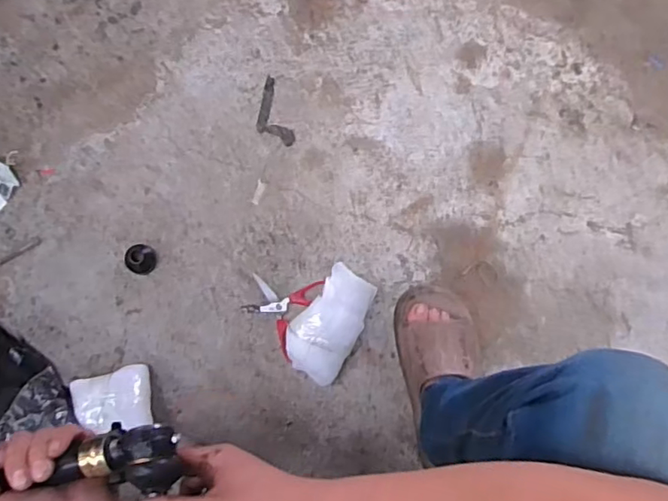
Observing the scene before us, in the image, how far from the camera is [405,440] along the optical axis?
0.84 m

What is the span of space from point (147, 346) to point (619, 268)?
0.71 metres

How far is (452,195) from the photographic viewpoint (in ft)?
3.01

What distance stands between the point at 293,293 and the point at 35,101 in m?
0.49

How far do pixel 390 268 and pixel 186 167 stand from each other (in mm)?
346

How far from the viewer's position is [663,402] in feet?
1.33

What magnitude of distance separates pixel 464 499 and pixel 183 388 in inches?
20.71

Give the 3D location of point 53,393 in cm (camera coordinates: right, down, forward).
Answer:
(-38.5, 19.5, 76.5)

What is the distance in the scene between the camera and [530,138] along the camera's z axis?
3.103ft

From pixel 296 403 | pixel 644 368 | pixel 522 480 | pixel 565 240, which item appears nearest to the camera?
pixel 522 480

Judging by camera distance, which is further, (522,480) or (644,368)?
(644,368)

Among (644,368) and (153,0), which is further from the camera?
(153,0)

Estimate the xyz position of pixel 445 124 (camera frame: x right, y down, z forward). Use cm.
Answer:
(17.0, -19.3, 94.1)

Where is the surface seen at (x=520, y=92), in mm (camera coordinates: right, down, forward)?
(286, -244, 959)

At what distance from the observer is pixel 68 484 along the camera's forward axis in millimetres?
431

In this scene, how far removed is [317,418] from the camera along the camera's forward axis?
0.83 m

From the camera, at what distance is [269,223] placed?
2.900 ft

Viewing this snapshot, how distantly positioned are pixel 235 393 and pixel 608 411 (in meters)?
0.54

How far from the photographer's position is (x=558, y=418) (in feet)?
1.39

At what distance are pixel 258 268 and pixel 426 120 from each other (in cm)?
34.9

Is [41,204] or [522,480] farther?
[41,204]

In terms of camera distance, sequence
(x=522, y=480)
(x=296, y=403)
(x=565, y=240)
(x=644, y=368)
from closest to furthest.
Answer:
(x=522, y=480) → (x=644, y=368) → (x=296, y=403) → (x=565, y=240)

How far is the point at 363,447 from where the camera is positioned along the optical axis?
0.83m
